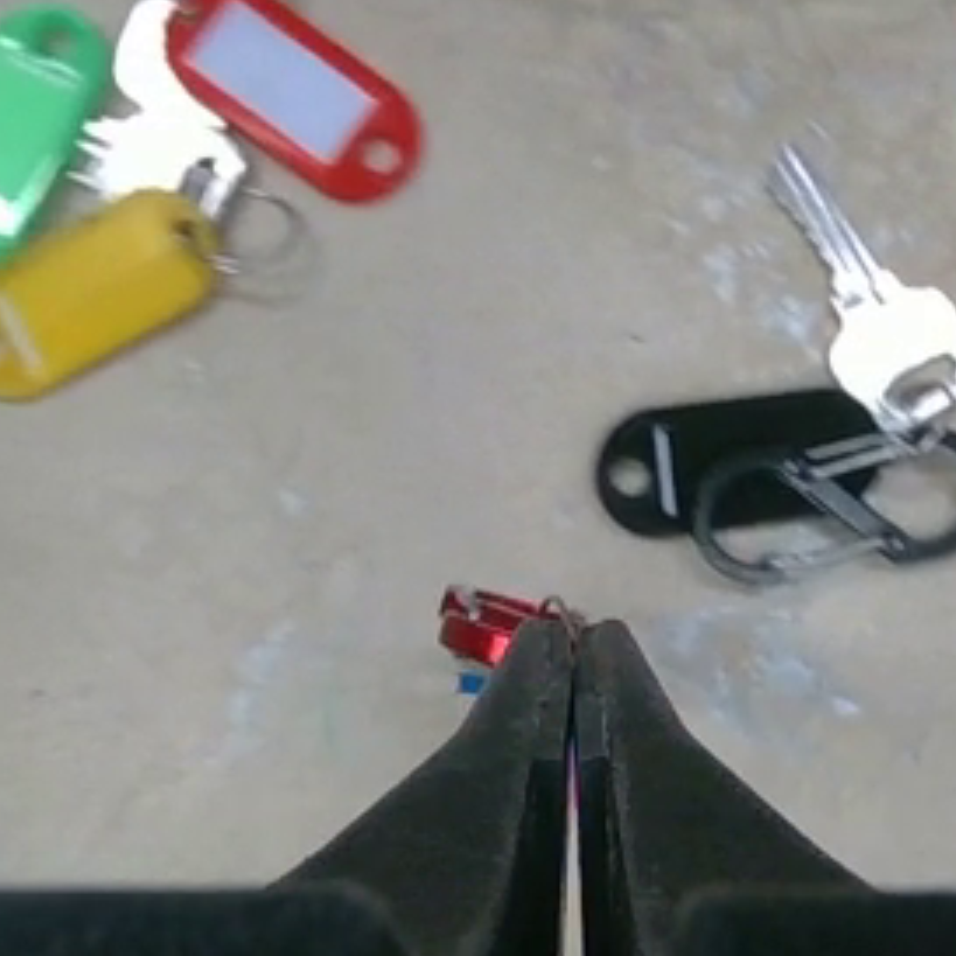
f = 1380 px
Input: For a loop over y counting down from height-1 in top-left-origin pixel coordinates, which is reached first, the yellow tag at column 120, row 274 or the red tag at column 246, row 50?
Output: the yellow tag
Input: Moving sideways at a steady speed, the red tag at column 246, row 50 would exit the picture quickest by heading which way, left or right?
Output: left
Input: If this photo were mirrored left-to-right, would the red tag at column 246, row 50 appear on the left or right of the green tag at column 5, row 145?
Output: left
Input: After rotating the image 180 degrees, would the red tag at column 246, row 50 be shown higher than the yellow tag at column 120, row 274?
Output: no
